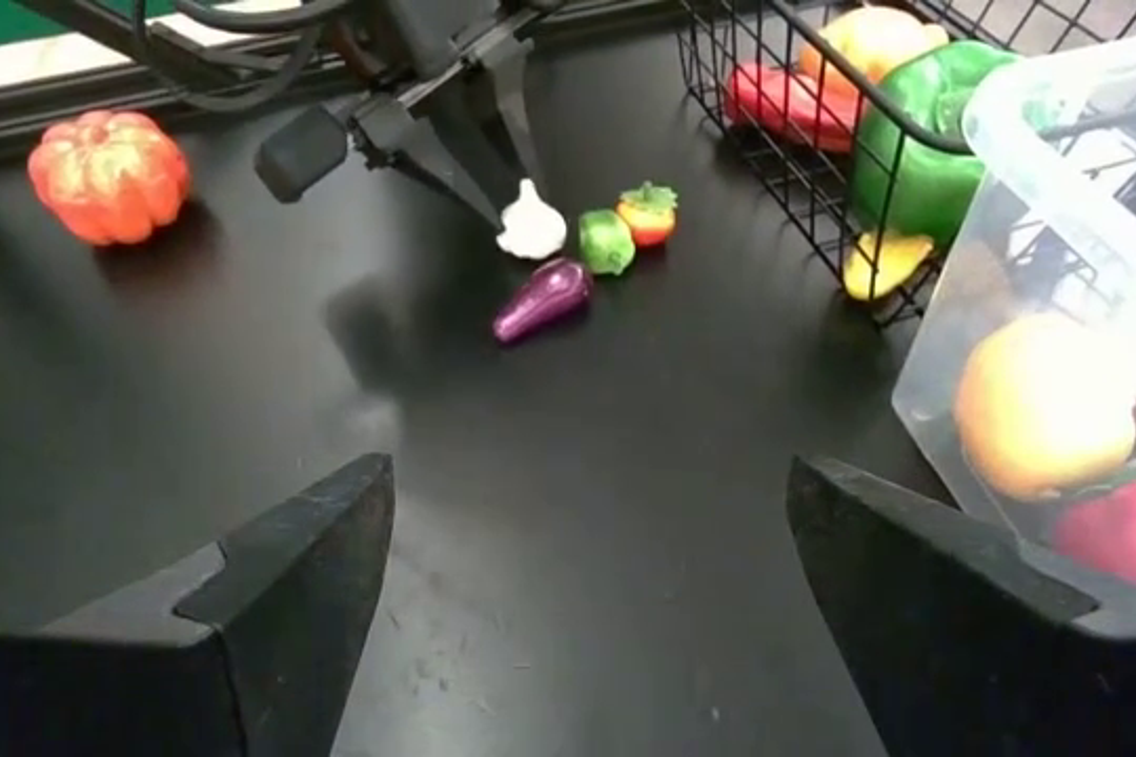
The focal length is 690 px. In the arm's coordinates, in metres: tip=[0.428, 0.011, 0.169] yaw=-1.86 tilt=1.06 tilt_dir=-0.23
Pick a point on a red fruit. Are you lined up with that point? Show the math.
Red fruit: pixel (773, 97)
Spot straight below the gripper: (619, 738)
Error right in the image: about 0.113 m
Error up in the image: about 0.332 m
Image right, in the arm's axes = (cos(yaw), sin(yaw)) = (cos(-1.86), sin(-1.86)) = (-0.285, -0.958)
Image up, in the arm's axes = (-sin(yaw), cos(yaw)) = (0.958, -0.285)
Move = error right * image right + error up * image up = 0.113 * (-0.285, -0.958) + 0.332 * (0.958, -0.285) = (0.286, -0.203) m
Goal = tip + move = (0.428, 0.011) + (0.286, -0.203) = (0.714, -0.192) m
Distance to move = sqrt(0.286^2 + (-0.203)^2) = 0.351 m
Lined up (within 0.02 m)? 0.351 >= 0.02, so no
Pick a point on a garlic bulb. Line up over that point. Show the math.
Garlic bulb: pixel (531, 238)
Spot straight below the gripper: (619, 738)
Error right in the image: about -0.032 m
Error up in the image: about 0.237 m
Image right, in the arm's axes = (cos(yaw), sin(yaw)) = (cos(-1.86), sin(-1.86)) = (-0.285, -0.958)
Image up, in the arm's axes = (-sin(yaw), cos(yaw)) = (0.958, -0.285)
Move = error right * image right + error up * image up = -0.032 * (-0.285, -0.958) + 0.237 * (0.958, -0.285) = (0.236, -0.037) m
Goal = tip + move = (0.428, 0.011) + (0.236, -0.037) = (0.664, -0.026) m
Distance to move = sqrt(0.236^2 + (-0.037)^2) = 0.239 m
Already lined up (within 0.02 m)? 0.239 >= 0.02, so no
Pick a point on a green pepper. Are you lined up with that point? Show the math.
Green pepper: pixel (932, 83)
Spot straight below the gripper: (619, 738)
Error right in the image: about 0.143 m
Error up in the image: about 0.216 m
Image right, in the arm's axes = (cos(yaw), sin(yaw)) = (cos(-1.86), sin(-1.86)) = (-0.285, -0.958)
Image up, in the arm's axes = (-sin(yaw), cos(yaw)) = (0.958, -0.285)
Move = error right * image right + error up * image up = 0.143 * (-0.285, -0.958) + 0.216 * (0.958, -0.285) = (0.166, -0.199) m
Goal = tip + move = (0.428, 0.011) + (0.166, -0.199) = (0.594, -0.188) m
Distance to move = sqrt(0.166^2 + (-0.199)^2) = 0.259 m
Lined up (within 0.02 m)? 0.259 >= 0.02, so no
